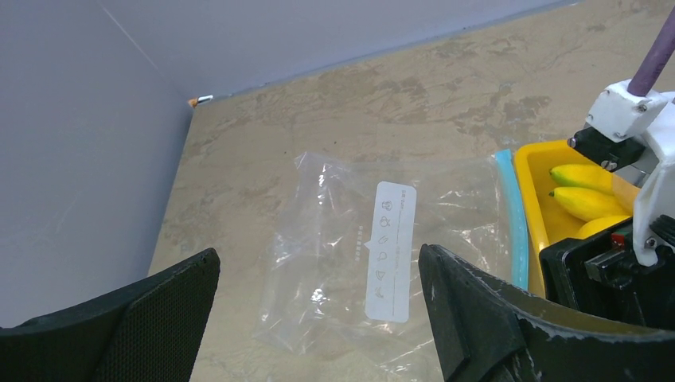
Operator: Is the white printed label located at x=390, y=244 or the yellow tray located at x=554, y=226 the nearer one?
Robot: white printed label
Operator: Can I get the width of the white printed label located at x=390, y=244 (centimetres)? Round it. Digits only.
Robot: 4
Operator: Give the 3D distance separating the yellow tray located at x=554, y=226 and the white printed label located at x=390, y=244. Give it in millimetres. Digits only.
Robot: 193
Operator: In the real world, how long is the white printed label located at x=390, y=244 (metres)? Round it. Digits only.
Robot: 0.12
